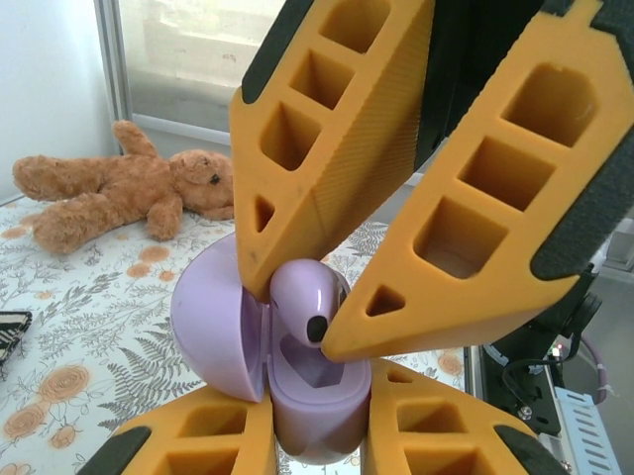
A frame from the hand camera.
[request] Straight-line distance, the lilac earbud at (305, 298) to the open lilac charging case at (319, 401)? Use centimetres. No need to be exact. Use a full sentence.
[reply] The 3D distance between the lilac earbud at (305, 298) and the open lilac charging case at (319, 401) comes to 2 cm.
[request] Find the depth of the lilac earbud at (305, 298). Use centimetres. No need to be exact. Use a full sentence.
[reply] The lilac earbud at (305, 298) is at a depth of 7 cm.
[request] In this image, which is closer: point (417, 161) or point (341, 349)? Use a full sentence.
[reply] Between point (341, 349) and point (417, 161), the nearer to the camera turns out to be point (341, 349).
[request] Calculate the distance from point (417, 161) to point (42, 448). Use centimetres. No need to be exact. Use a full sentence.
[reply] The direct distance between point (417, 161) and point (42, 448) works out to 37 cm.
[request] What distance separates the open lilac charging case at (319, 401) from the camera? Use centimetres. No need to be exact. Use a full sentence.
[reply] The depth at the open lilac charging case at (319, 401) is 7 cm.
[request] Between point (437, 243) and point (42, 448), which is nearer the lens? Use a full sentence.
[reply] Depth-wise, of point (42, 448) and point (437, 243), the nearer is point (437, 243).
[request] What is the distance between the camera and point (324, 367)? Use centimetres. No need to be exact. Use a full sentence.
[reply] From where the picture was taken, point (324, 367) is about 7 cm away.
[request] Measure point (341, 349) to point (538, 125), straight line. Use centimetres. No need to be exact. Use a full sentence.
[reply] A straight line from point (341, 349) to point (538, 125) would be 5 cm long.
